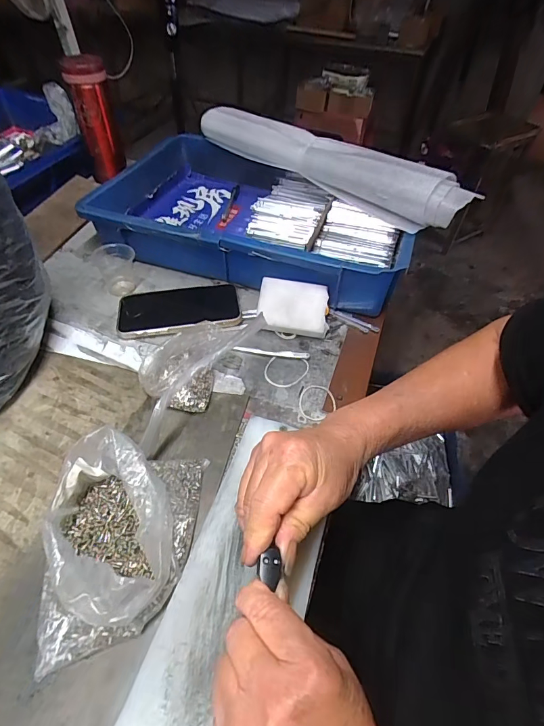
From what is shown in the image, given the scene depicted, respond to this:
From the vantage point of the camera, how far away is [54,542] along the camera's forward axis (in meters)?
0.270

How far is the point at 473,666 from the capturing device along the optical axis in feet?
0.707

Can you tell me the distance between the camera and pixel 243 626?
209mm

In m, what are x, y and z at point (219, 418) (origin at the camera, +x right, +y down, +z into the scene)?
(-0.052, 0.055, 0.400)

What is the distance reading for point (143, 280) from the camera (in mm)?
539

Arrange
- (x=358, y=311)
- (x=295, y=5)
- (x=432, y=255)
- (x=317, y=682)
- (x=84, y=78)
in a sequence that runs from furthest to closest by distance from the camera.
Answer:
1. (x=432, y=255)
2. (x=295, y=5)
3. (x=84, y=78)
4. (x=358, y=311)
5. (x=317, y=682)

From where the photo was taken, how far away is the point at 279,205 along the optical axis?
56.4 cm

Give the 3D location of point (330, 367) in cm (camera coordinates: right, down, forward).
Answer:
(6.5, 0.5, 44.9)

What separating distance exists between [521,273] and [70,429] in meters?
1.672

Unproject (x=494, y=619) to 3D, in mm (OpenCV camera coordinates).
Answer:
(116, 133, 209)

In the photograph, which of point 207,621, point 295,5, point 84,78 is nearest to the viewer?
point 207,621

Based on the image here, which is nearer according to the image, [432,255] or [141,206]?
[141,206]

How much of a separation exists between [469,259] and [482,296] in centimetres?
20.8

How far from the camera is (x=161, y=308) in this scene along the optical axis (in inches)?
21.23

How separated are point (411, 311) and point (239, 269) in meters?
1.030

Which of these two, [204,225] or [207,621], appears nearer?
[207,621]

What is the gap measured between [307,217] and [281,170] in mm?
96

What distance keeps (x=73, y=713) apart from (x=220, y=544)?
13.1 cm

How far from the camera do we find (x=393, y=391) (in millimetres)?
323

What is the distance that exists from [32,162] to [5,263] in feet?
1.213

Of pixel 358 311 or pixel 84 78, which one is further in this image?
pixel 84 78

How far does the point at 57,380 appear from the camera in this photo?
42.3cm

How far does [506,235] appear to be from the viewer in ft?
5.407
